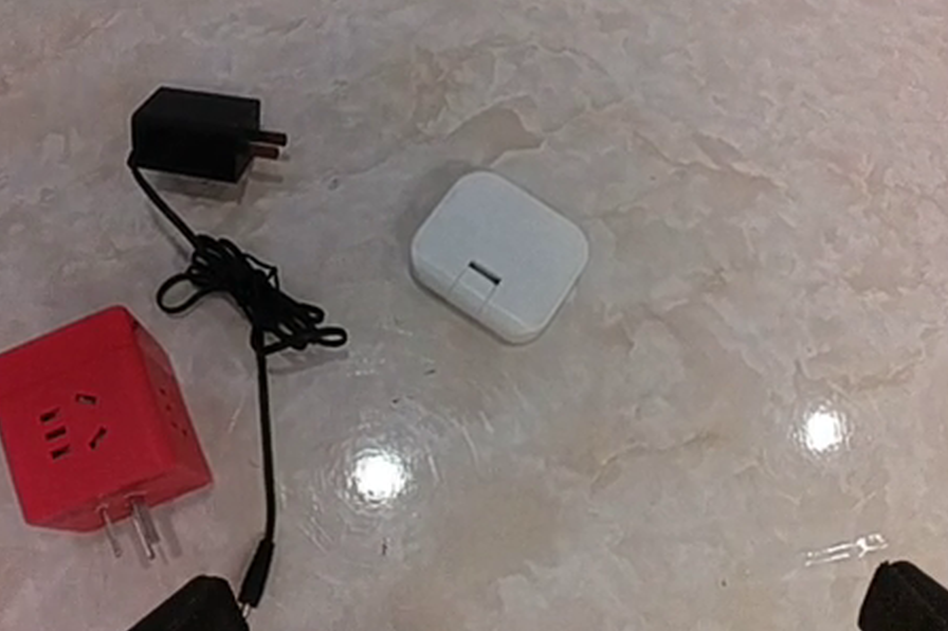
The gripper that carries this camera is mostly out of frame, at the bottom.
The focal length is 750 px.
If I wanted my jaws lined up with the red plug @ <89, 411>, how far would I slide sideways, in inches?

Left by 5.8 inches

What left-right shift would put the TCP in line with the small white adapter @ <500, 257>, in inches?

Left by 0.7 inches

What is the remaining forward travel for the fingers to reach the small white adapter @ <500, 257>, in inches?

8.3 inches

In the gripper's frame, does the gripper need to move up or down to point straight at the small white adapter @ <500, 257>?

Down

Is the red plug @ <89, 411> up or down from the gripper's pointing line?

Down

